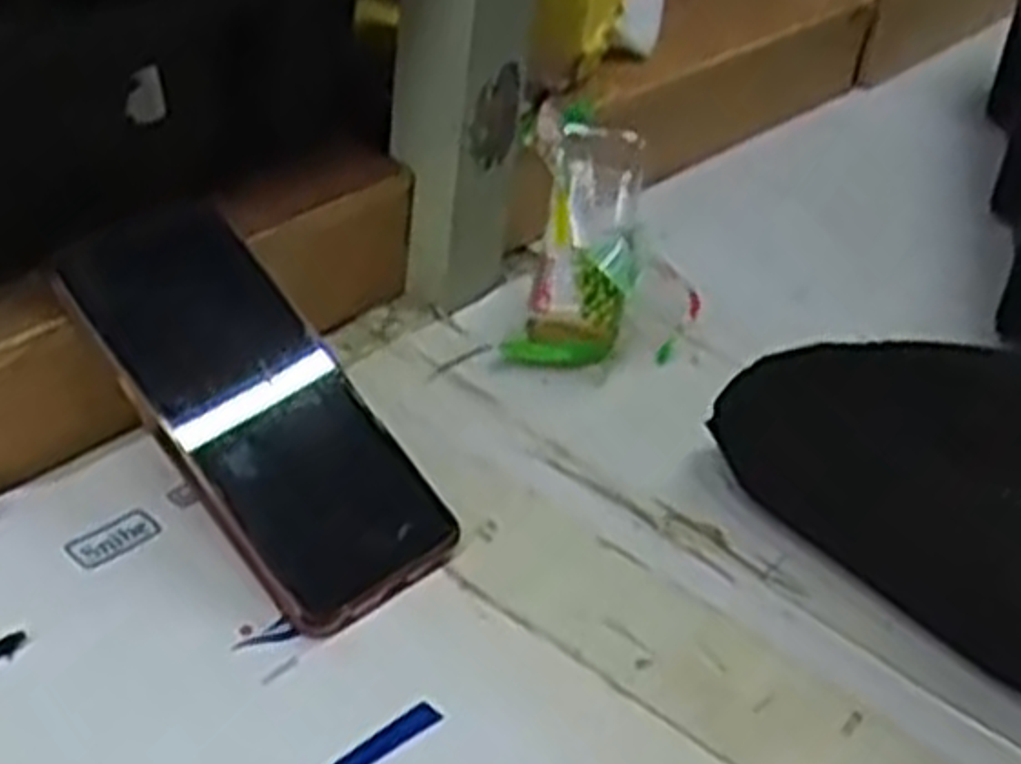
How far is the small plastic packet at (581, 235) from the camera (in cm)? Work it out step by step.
Edge pixels: (598, 125), (560, 367)
Actual size parallel to the image plane ≈ 11.1 cm
Apparent size = √((598 - 560)² + (367 - 125)²) = 245 px
Focal length ≈ 1430 px
Distance from the camera = focal length · actual size / apparent size = 1430 · 11.1 / 245 = 64.8 cm
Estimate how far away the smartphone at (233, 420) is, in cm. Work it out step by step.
Edge pixels: (118, 227), (389, 599)
Actual size parallel to the image plane ≈ 16.5 cm
Apparent size = √((389 - 118)² + (599 - 227)²) = 460 px
Distance from the camera = focal length · actual size / apparent size = 1430 · 16.5 / 460 = 51.3 cm
